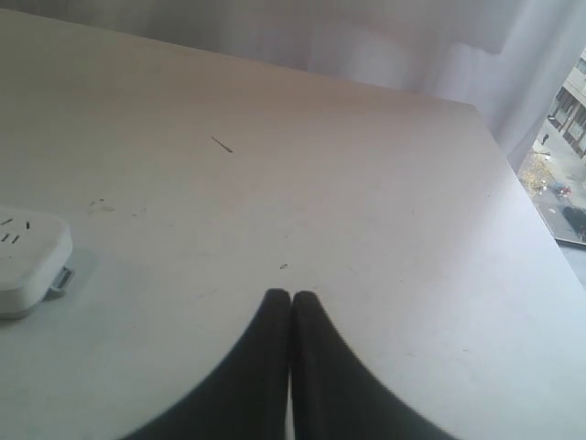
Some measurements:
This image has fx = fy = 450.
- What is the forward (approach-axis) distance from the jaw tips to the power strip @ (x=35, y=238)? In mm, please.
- 153 mm
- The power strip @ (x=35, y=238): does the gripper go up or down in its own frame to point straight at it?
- Down
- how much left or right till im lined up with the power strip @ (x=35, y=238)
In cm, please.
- Left 15.5 cm
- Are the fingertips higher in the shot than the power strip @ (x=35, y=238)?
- No
